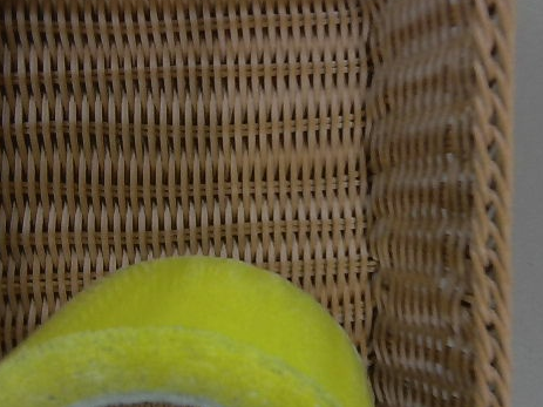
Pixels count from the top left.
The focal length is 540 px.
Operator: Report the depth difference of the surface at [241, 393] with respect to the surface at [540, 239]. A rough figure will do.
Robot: -6in
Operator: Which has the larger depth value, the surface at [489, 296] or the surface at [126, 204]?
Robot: The surface at [126, 204]
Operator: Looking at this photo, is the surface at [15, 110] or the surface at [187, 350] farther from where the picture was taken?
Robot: The surface at [15, 110]
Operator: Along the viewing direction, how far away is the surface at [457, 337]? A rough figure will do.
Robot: 8in
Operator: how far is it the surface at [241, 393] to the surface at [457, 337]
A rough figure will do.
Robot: 5in
